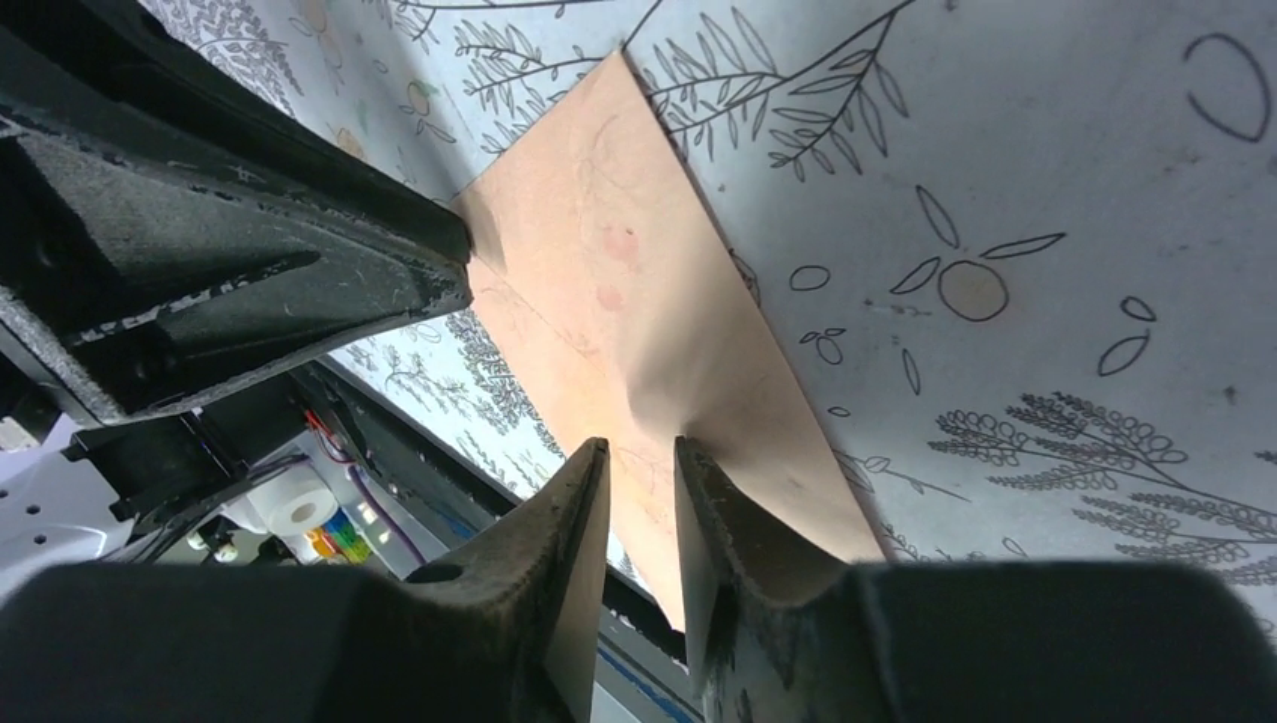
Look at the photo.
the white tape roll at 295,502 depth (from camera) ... 0.87 metres
